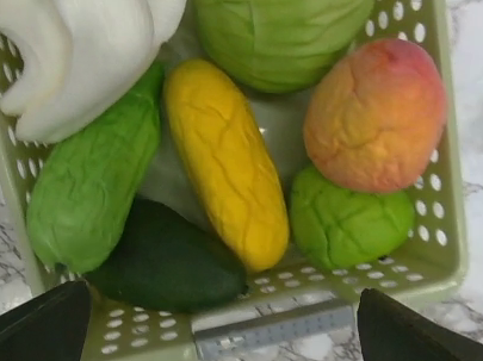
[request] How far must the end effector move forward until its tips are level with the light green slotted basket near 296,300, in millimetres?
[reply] 60 mm
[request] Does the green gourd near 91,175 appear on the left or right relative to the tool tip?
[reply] left
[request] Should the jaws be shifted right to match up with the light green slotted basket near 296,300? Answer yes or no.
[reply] yes
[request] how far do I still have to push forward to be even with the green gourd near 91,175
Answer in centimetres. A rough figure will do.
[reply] 7 cm
